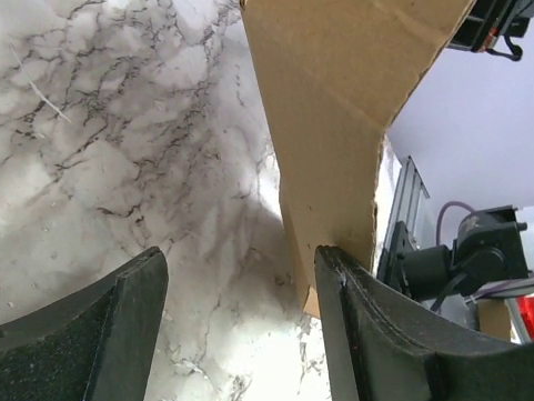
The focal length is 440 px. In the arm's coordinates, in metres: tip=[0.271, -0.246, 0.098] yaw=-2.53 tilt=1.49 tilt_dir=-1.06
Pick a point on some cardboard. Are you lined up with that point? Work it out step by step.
Cardboard: pixel (352, 11)
Going straight down, the gripper lands at: (88, 308)
Error right in the image ≈ -0.042 m (measured parallel to the ground, though from here the point appears right of the landing spot)
Error up in the image ≈ 0.028 m
Image right, in the arm's axes = (cos(yaw), sin(yaw)) = (cos(-2.53), sin(-2.53)) = (-0.819, -0.574)
Image up, in the arm's axes = (-sin(yaw), cos(yaw)) = (0.574, -0.819)
Move = error right * image right + error up * image up = -0.042 * (-0.819, -0.574) + 0.028 * (0.574, -0.819) = (0.050, 0.001) m
New position = tip + move = (0.271, -0.246) + (0.050, 0.001) = (0.321, -0.245) m
Distance to move = sqrt(0.050^2 + 0.001^2) = 0.050 m
Lined up (within 0.02 m)? 0.050 >= 0.02, so no
